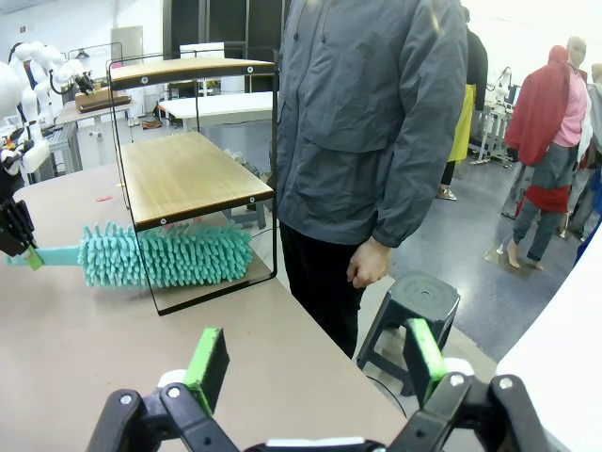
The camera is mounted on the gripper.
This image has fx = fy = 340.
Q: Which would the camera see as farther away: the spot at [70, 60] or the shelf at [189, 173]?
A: the spot at [70, 60]
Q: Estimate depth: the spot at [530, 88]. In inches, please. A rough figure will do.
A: approximately 62 inches
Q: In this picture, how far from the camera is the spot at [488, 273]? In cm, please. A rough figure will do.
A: approximately 203 centimeters
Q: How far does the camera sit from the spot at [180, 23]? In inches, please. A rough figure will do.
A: approximately 210 inches
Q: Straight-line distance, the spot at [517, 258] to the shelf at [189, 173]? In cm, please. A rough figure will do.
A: approximately 245 centimeters
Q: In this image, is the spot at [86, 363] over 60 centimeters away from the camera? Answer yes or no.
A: no
